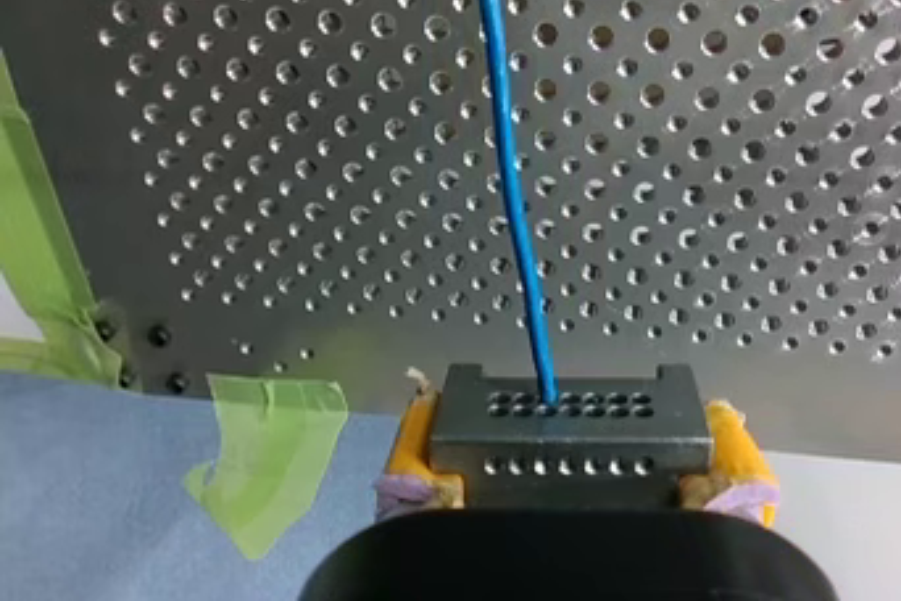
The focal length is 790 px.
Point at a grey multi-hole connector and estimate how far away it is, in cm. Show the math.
Location: (599, 449)
Endpoints: (433, 436), (709, 436)
Size in the image = 709 - 433 = 276 px
Physical size ~ 4.2 cm
Distance = focal length * physical size / size in the image = 790 * 4.2 / 276 = 12.0 cm
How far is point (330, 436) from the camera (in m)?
0.404
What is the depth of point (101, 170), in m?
0.339
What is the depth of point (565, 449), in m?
0.121
